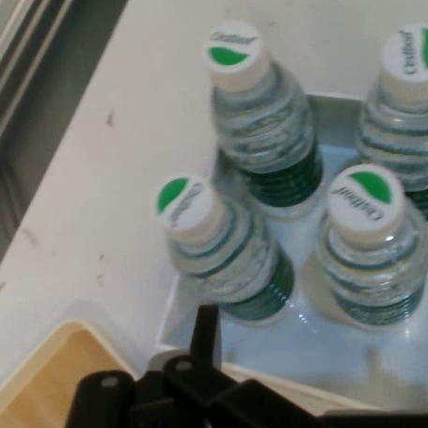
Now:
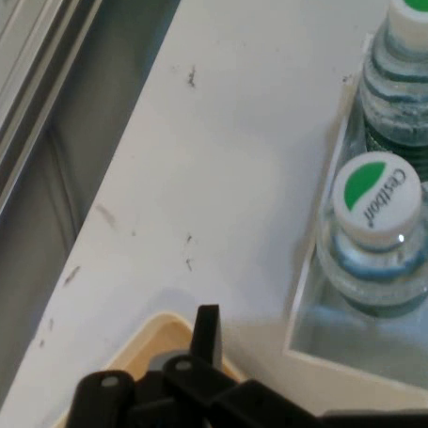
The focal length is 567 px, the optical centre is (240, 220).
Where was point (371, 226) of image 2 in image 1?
[176, 225]
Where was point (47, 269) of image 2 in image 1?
hidden
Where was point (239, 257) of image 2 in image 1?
[142, 272]
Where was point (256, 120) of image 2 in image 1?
[163, 154]
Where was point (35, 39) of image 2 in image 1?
out of view
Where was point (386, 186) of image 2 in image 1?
[189, 196]
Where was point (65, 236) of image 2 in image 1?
hidden
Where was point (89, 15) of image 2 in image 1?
[34, 63]
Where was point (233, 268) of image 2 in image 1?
[137, 282]
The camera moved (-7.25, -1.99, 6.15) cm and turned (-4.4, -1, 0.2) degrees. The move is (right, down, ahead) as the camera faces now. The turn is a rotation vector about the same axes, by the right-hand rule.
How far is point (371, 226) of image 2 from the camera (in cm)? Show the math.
In image 1: (176, 225)
Lens distortion: small
Corrected for the turn = (176, 225) rotated by (4.4, 1, -0.2) degrees = (186, 182)
Shift in x = 186 − 371 = -185 px
Pixels from centre = 186 − 240 = -54 px
Depth = (focal length × move right − pixels from centre × move ahead) ÷ shift = (567 × (-7.25) − (-54) × 6.15) ÷ (-185) = (-4110.75 − (-332.1)) ÷ (-185) = -3778.65 ÷ (-185) = 20.4 cm
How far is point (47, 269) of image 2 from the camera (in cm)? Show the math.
In image 1: hidden, so can't triangulate
Estimated depth ≈ 79.6 cm
